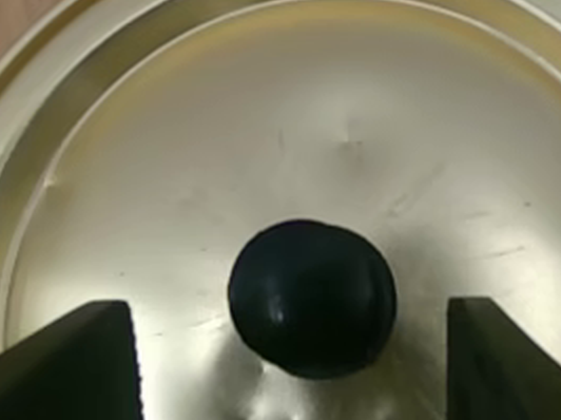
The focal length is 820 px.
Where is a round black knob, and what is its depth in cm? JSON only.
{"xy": [311, 283], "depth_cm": 12.8}
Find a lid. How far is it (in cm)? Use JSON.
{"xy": [395, 77], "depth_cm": 16.9}
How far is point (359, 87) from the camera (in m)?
0.17
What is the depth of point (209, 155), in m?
0.17
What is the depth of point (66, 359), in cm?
10.0
